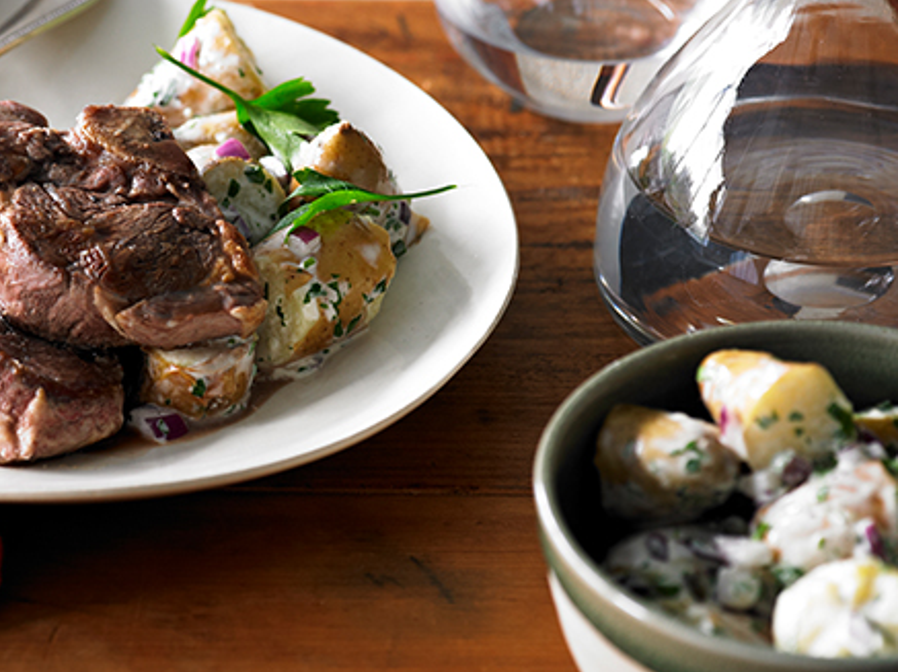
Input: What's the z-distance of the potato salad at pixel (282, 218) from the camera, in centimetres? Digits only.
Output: 68.9
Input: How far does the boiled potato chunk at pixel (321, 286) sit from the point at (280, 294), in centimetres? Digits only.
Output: 1.2
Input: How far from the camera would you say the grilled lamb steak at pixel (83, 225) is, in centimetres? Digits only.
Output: 64.8
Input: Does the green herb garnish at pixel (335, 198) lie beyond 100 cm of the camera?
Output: no
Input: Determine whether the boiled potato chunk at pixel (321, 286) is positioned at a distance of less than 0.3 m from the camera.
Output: no
